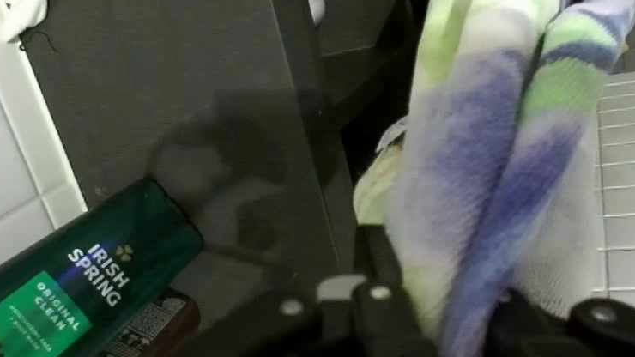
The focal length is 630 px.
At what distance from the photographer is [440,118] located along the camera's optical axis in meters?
0.14

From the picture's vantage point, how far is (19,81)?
1.446 feet

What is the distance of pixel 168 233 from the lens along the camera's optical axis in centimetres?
43.9

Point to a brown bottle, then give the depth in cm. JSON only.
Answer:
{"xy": [131, 347], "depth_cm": 42.8}

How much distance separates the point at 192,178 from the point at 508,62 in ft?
1.08

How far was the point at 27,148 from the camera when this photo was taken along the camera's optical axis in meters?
0.44

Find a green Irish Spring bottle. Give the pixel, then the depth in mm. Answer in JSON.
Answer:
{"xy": [12, 344], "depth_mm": 344}

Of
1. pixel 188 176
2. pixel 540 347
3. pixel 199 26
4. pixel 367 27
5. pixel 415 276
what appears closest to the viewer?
pixel 540 347

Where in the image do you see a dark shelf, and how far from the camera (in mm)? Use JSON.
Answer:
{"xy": [157, 9], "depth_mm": 393}

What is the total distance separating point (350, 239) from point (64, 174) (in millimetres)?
223

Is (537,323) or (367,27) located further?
(367,27)

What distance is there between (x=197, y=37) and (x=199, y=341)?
0.31 m

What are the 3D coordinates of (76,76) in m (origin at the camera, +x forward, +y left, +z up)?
(0.437, 0.168, 0.071)

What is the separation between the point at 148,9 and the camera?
15.58 inches

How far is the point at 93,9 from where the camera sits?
0.41m

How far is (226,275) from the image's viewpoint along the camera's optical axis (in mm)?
461

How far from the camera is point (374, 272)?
0.459 ft

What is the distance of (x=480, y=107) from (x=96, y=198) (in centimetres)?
39.9

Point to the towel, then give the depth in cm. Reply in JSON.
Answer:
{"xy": [500, 94], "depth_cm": 13.5}

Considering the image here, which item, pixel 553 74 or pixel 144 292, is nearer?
pixel 553 74

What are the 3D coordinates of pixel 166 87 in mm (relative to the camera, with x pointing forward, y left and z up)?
(415, 99, 60)
